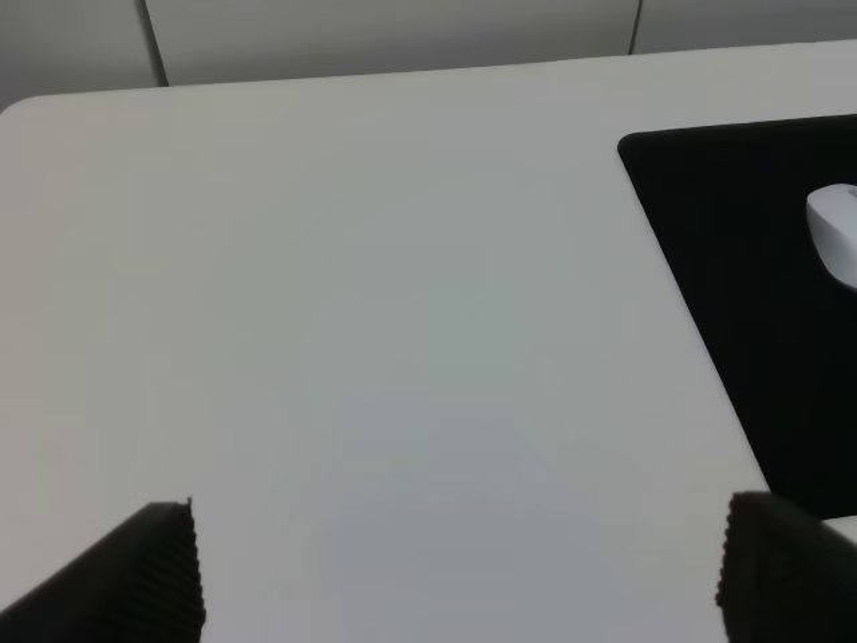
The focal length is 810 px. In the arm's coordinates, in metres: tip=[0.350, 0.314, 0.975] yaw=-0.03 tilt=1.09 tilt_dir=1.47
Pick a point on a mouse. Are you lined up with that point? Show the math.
Mouse: at (833, 232)
Going straight down, the gripper lands: below the picture
Gap right in the picture: about 0.258 m
Gap up in the picture: about 0.286 m
Picture right, in the arm's axes = (cos(yaw), sin(yaw)) = (cos(-0.03), sin(-0.03)) = (1.000, -0.030)
Picture up, in the arm's axes = (-sin(yaw), cos(yaw)) = (0.030, 1.000)
Move = gap right * picture right + gap up * picture up = 0.258 * (1.000, -0.030) + 0.286 * (0.030, 1.000) = (0.267, 0.278) m
Target = tip + move = (0.350, 0.314) + (0.267, 0.278) = (0.617, 0.592) m
Length of the move = sqrt(0.267^2 + 0.278^2) = 0.385 m
Lined up (within 0.02 m)? 0.385 >= 0.02, so no
